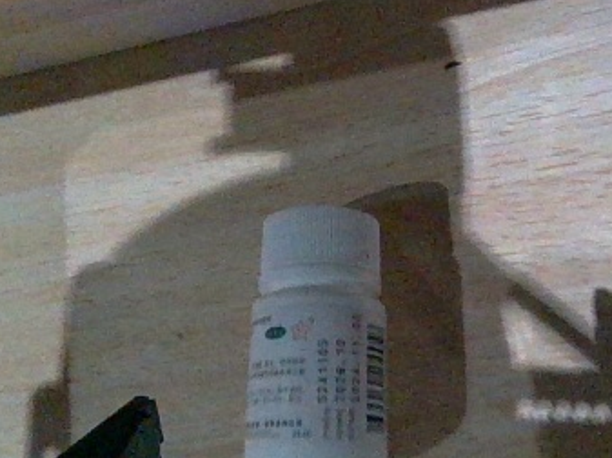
(1) Which is farther from the spot the photo was taken from, point [302, 366] or point [531, 68]? Answer in a sentence.
Solution: It would be point [531, 68].
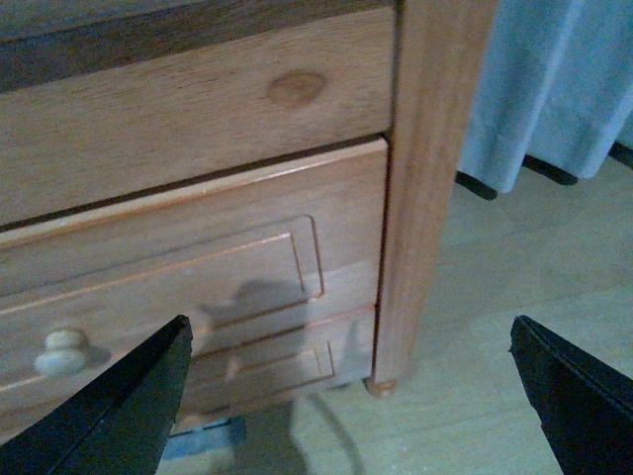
(2) Which is farther from the spot the photo was taken from, point [520, 250] or point [217, 56]? Answer in a sentence.
Solution: It would be point [520, 250].
